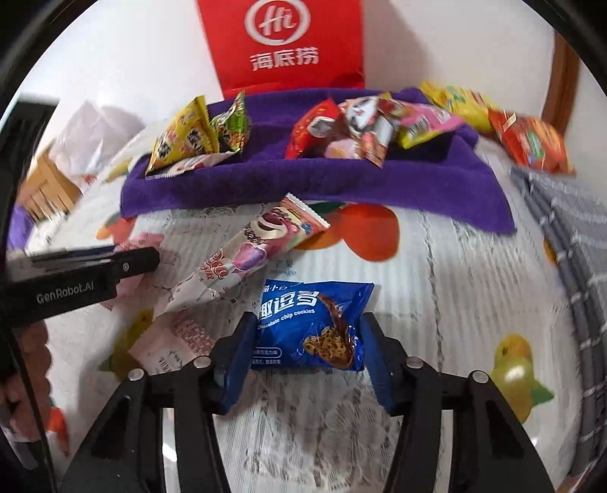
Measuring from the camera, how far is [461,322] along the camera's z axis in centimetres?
11.7

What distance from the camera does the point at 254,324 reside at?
10.8 cm

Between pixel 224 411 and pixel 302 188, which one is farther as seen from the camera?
pixel 302 188

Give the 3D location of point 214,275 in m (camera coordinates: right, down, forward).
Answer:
(-0.052, 0.010, 0.124)

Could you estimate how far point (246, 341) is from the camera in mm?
93

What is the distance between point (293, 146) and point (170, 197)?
0.122 m

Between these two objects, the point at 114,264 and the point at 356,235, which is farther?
the point at 356,235

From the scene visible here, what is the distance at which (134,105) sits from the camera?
14.77 inches

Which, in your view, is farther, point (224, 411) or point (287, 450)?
point (287, 450)

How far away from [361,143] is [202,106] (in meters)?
0.158

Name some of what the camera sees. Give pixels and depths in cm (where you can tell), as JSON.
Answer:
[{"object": "orange pack", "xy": [531, 146]}, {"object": "long bear-print pack", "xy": [261, 242], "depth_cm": 13.3}, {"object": "blue cookie pack", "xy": [315, 326], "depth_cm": 11.0}, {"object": "grey checked cloth", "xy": [569, 235]}]

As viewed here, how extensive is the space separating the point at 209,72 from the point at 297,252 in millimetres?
468

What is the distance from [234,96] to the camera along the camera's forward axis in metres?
0.297

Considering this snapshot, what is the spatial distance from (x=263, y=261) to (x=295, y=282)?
2.3 cm

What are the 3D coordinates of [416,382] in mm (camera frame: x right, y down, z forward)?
(36, 42, 64)

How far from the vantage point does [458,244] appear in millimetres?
146

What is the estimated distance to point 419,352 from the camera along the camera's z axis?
0.366ft

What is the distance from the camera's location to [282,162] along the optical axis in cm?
16.0
